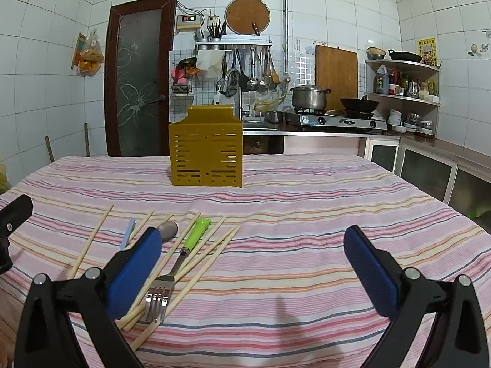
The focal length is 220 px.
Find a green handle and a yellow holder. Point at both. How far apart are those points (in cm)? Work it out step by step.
Green handle: pixel (201, 223), depth ≈ 29.6 cm
Yellow holder: pixel (206, 143), depth ≈ 43.4 cm
Offset across the image ≈ 12.7 cm
Depth offset = 43.4 − 29.6 = 13.8 cm
Straight-line distance = √(offset across the image² + depth offset²) = √(12.7² + 13.8²) = 18.8 cm
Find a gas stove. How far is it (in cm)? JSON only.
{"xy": [307, 120], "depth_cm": 131.7}
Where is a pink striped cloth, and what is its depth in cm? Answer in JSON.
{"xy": [281, 314], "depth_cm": 16.0}
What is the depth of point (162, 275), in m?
0.20
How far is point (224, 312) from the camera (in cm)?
16.2
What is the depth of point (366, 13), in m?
1.61
